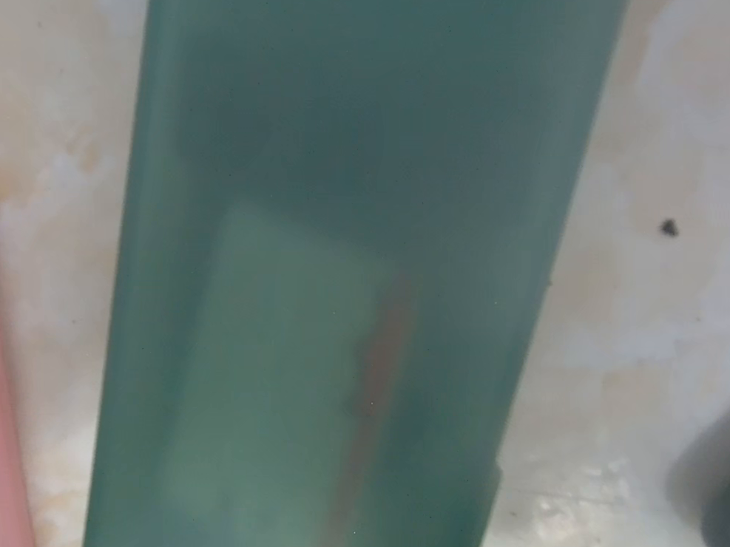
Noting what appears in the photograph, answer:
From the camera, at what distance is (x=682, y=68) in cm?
10.4

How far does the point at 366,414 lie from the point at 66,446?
0.250 feet

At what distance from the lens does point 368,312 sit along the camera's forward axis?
106mm

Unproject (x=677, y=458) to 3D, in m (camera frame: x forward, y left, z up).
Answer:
(0.113, -0.061, -0.035)

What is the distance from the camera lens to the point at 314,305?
0.105 meters

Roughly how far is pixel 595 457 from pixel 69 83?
137 millimetres

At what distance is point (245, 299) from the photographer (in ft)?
0.344

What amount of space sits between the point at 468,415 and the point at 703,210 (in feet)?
0.185

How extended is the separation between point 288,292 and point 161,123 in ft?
0.142

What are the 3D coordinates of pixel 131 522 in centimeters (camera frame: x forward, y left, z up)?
(11.2, 5.7, -5.7)

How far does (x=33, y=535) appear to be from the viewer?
0.115 metres

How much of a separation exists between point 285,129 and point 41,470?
0.101m

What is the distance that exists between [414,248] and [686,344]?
55 millimetres

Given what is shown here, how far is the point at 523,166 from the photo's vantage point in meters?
0.103

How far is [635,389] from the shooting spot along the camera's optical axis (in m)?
0.111

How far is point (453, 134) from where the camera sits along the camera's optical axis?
101 mm

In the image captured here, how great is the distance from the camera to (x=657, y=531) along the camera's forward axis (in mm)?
115

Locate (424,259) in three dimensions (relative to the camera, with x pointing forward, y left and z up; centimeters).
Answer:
(10.4, -1.1, 0.2)
